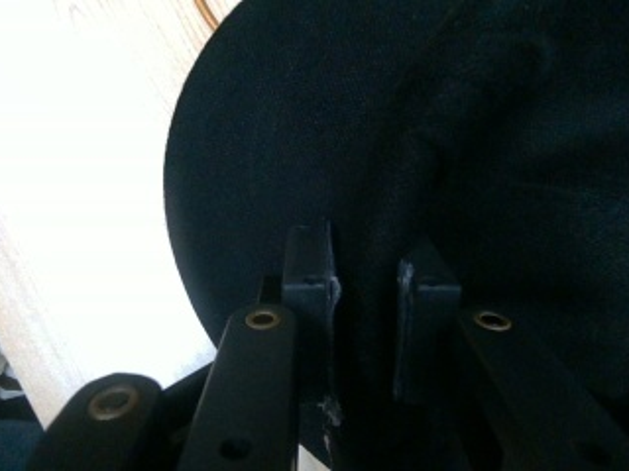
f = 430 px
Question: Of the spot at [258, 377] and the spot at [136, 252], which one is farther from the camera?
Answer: the spot at [136, 252]

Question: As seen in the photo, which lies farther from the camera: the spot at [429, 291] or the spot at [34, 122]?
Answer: the spot at [34, 122]

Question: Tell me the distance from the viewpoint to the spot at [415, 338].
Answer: 0.079 m

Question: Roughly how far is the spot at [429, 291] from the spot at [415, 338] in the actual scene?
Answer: 0.010 m

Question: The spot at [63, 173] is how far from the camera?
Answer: 0.250 m

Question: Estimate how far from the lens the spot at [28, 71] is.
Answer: 0.247 m

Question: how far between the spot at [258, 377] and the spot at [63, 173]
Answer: 0.243 m

